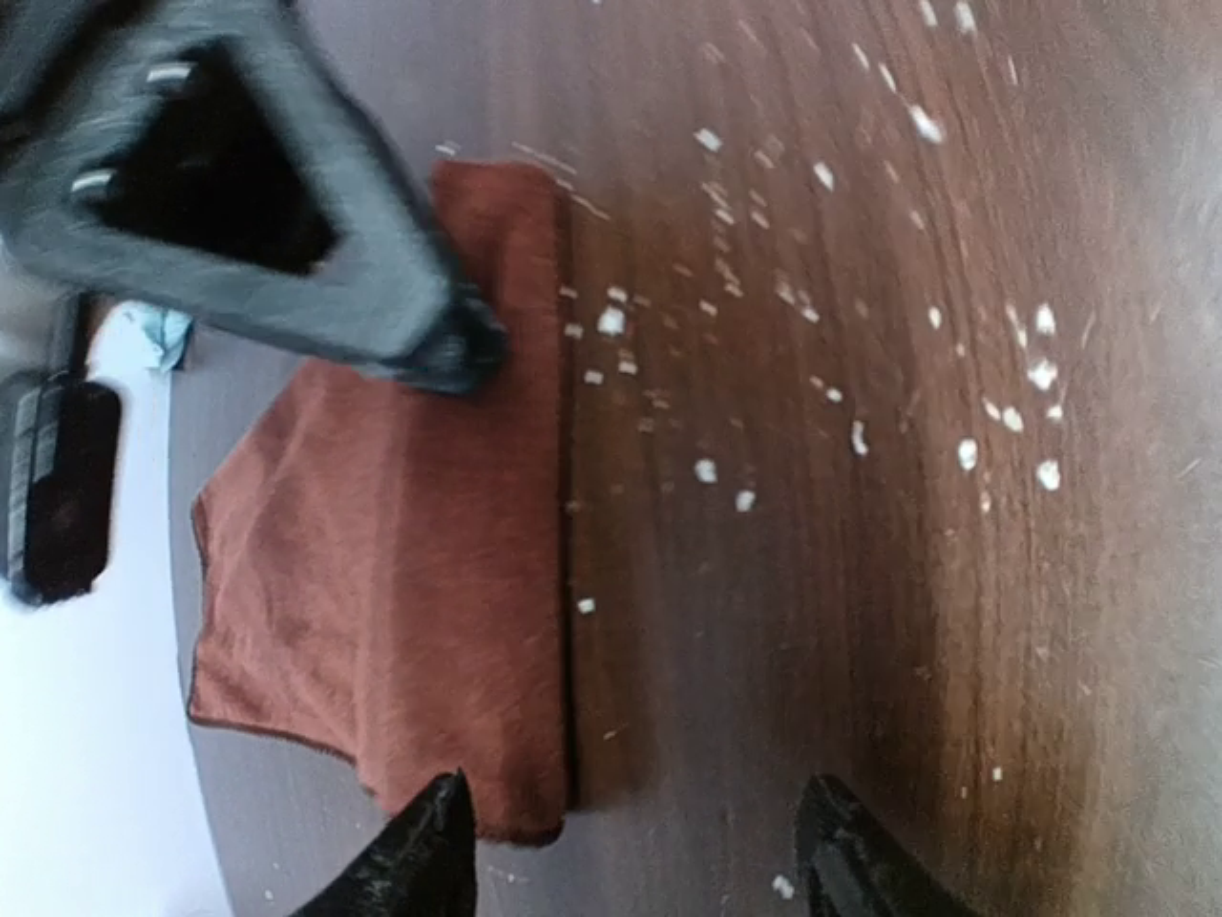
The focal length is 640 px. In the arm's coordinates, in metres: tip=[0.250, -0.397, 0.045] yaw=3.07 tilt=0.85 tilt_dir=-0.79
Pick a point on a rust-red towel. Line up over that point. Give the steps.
Rust-red towel: pixel (447, 612)
Where the gripper would land: (729, 765)
Gap right in the picture ≈ -0.050 m
Gap up in the picture ≈ 0.027 m
Picture right, in the arm's axes = (cos(yaw), sin(yaw)) = (cos(3.07), sin(3.07)) = (-0.997, 0.072)
Picture up, in the arm's axes = (-sin(yaw), cos(yaw)) = (-0.072, -0.997)
Move = gap right × picture right + gap up × picture up = -0.050 × (-0.997, 0.072) + 0.027 × (-0.072, -0.997) = (0.048, -0.031) m
Target = tip + move = (0.250, -0.397) + (0.048, -0.031) = (0.298, -0.428) m
Distance to move = √(0.048² + (-0.031)²) = 0.057 m
Already lined up (within 0.02 m)? 0.057 ≥ 0.02, so no
